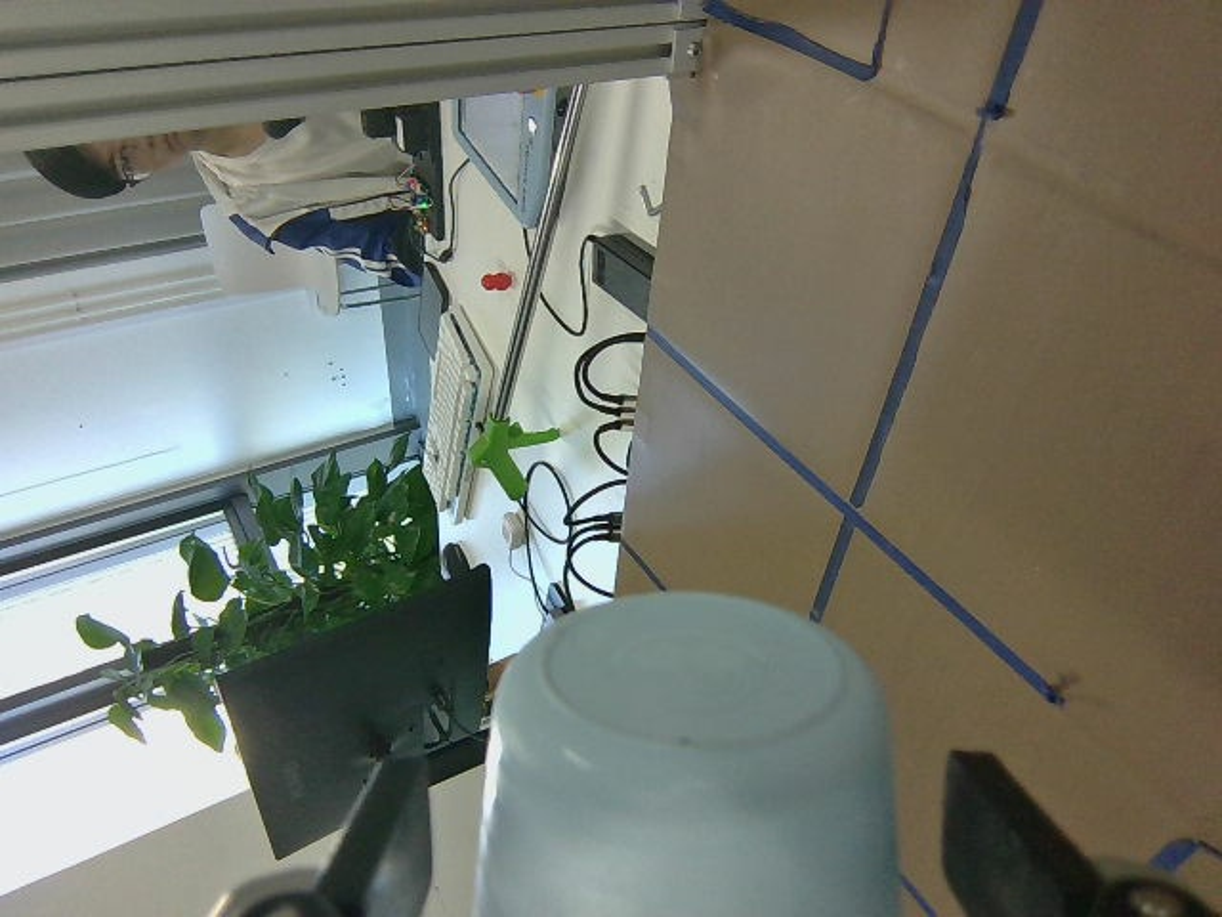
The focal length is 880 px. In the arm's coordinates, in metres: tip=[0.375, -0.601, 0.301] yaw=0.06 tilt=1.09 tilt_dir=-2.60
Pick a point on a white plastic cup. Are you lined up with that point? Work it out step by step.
White plastic cup: at (690, 746)
Going straight down, the gripper lands at: (681, 785)
Gap right in the image ≈ 0.019 m
Gap up in the image ≈ 0.035 m
Image right, in the arm's axes = (cos(yaw), sin(yaw)) = (cos(0.06), sin(0.06)) = (0.998, 0.060)
Image up, in the arm's axes = (-sin(yaw), cos(yaw)) = (-0.060, 0.998)
Move = gap right × image right + gap up × image up = 0.019 × (0.998, 0.060) + 0.035 × (-0.060, 0.998) = (0.017, 0.036) m
New position = tip + move = (0.375, -0.601) + (0.017, 0.036) = (0.392, -0.565) m
Length of the move = √(0.017² + 0.036²) = 0.040 m
Lined up (within 0.02 m)? 0.040 ≥ 0.02, so no
